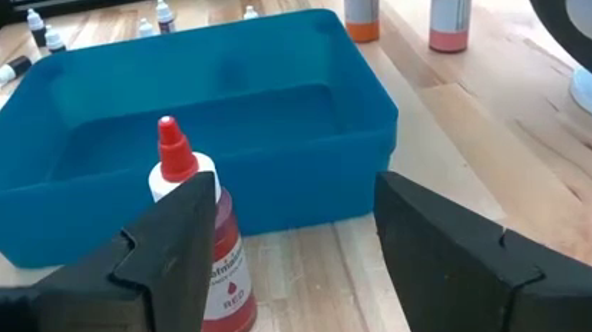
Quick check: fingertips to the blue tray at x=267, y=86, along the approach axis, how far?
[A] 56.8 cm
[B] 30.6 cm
B
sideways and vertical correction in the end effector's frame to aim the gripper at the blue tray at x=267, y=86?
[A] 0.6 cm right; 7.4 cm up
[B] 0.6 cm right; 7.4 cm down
B
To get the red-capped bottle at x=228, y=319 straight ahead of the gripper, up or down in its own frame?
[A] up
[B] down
B
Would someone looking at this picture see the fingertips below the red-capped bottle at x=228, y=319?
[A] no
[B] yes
A
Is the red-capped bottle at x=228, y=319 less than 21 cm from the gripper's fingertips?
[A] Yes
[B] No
A
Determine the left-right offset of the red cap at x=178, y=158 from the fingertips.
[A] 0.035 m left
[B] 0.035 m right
A
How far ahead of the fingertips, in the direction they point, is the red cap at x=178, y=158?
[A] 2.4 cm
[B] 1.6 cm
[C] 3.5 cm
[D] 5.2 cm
D
